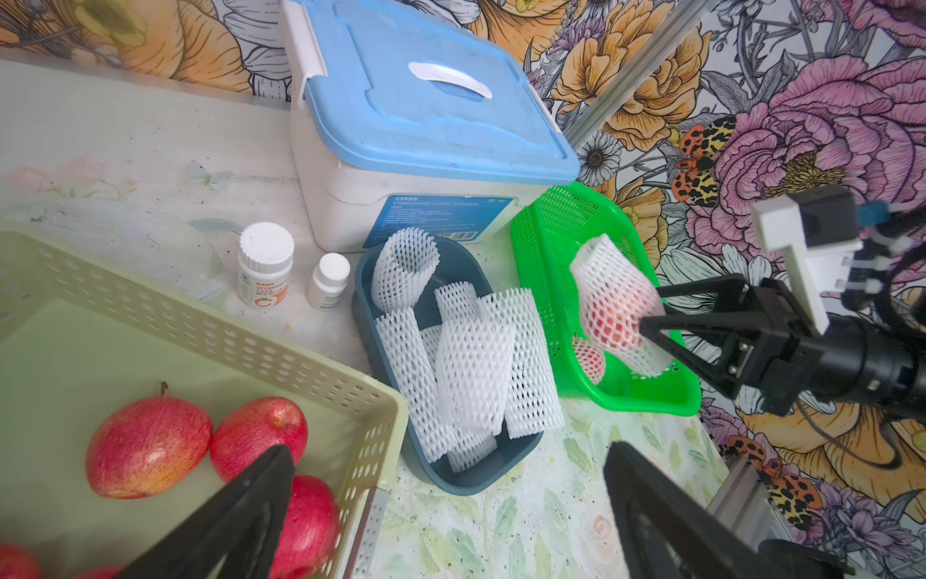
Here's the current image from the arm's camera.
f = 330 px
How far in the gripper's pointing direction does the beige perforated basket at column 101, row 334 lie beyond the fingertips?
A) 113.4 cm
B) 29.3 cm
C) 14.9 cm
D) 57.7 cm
C
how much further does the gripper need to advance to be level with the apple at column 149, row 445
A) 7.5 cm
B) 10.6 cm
A
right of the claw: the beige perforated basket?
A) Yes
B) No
B
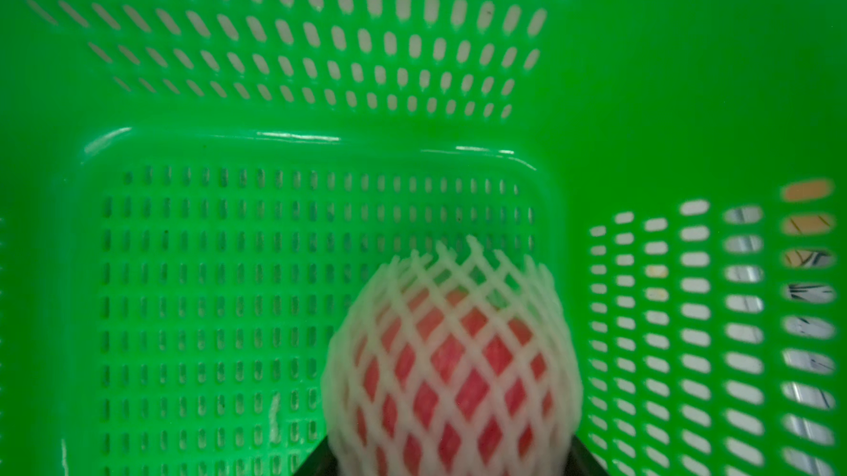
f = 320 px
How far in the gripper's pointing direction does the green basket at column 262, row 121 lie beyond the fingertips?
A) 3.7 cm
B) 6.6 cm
B
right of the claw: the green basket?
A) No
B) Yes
A
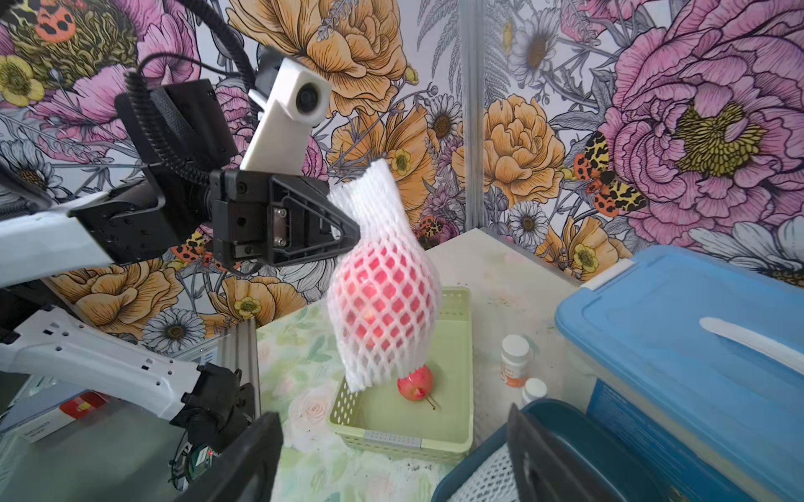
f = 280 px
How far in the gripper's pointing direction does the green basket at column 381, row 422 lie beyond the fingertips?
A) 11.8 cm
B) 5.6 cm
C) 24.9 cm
C
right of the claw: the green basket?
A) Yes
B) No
B
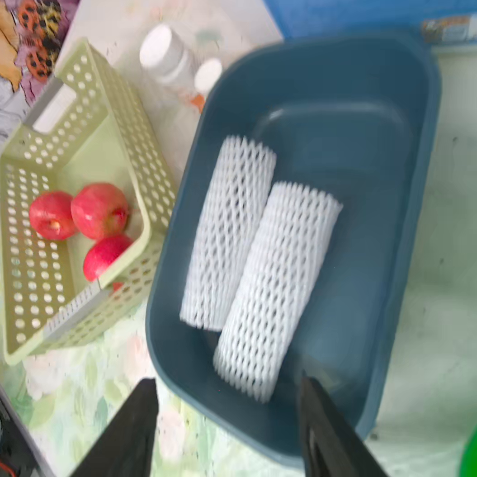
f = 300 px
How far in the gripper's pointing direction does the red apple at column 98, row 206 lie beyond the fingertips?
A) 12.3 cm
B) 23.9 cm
B
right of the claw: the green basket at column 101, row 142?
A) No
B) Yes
A
